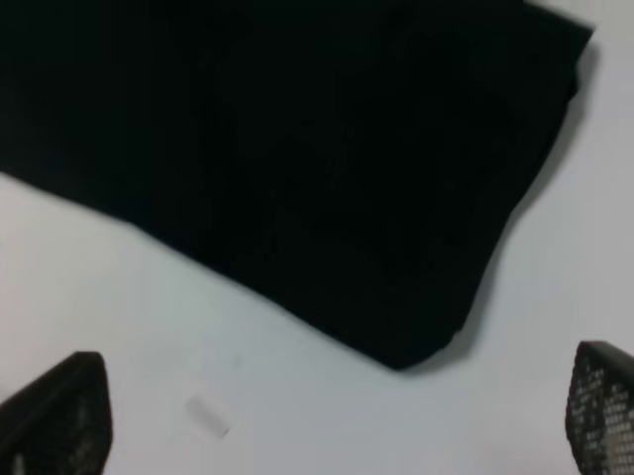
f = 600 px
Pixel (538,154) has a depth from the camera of 13.8 in.
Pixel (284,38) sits 13.8 in from the camera.
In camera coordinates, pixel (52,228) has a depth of 15.1 in.
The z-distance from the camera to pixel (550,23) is 13.5 in.
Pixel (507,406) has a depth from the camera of 14.4 in.
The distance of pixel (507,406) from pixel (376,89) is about 8.0 in.
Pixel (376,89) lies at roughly 13.9 in from the camera.
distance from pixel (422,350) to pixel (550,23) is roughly 7.9 in
